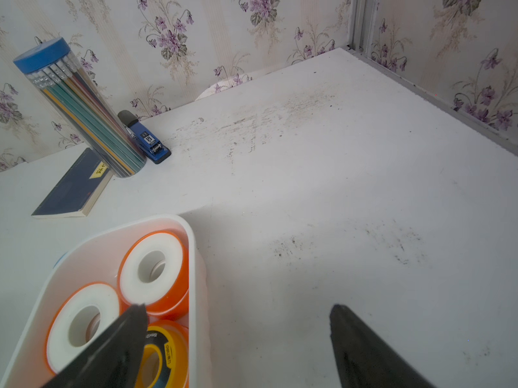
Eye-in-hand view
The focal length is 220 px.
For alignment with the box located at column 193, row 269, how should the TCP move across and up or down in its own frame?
Move the gripper 0.035 m to the left and 0.050 m down.
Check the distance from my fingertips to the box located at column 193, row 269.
About 0.098 m straight-line.
